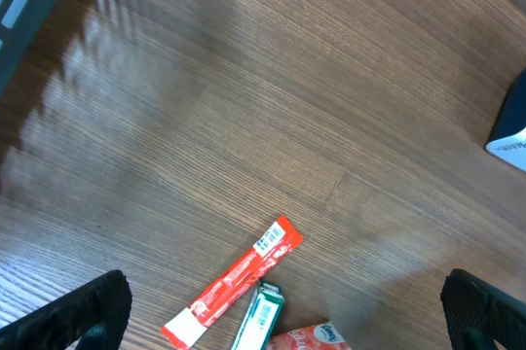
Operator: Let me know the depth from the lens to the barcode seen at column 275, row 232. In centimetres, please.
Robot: roughly 31.1 cm
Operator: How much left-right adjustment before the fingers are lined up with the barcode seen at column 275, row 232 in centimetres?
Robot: left: 1.2 cm
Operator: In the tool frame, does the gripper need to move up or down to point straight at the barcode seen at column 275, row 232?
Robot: down
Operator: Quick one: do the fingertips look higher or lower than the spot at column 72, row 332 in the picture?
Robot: higher
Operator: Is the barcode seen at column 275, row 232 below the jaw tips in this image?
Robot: no
